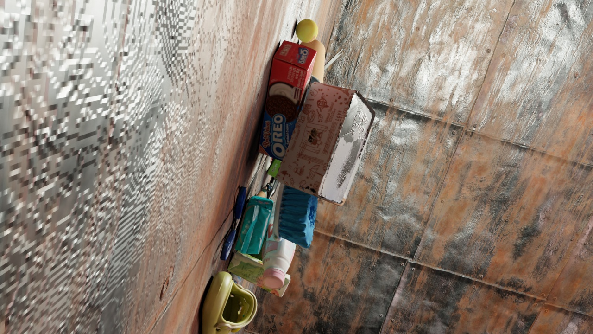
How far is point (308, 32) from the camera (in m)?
0.742
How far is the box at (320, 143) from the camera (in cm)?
75.9
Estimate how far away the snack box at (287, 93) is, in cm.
69.2
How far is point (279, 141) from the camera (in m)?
1.087
